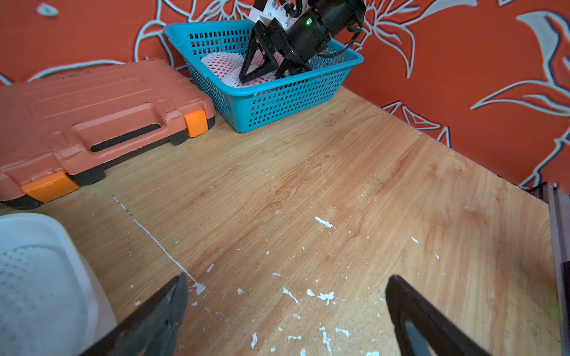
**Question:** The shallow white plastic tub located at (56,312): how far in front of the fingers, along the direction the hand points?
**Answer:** 2.0cm in the pointing direction.

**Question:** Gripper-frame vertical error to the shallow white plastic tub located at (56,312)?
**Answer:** 5.5cm down in the tool frame.

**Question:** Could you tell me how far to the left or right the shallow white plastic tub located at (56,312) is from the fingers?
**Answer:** About 16.0cm left.

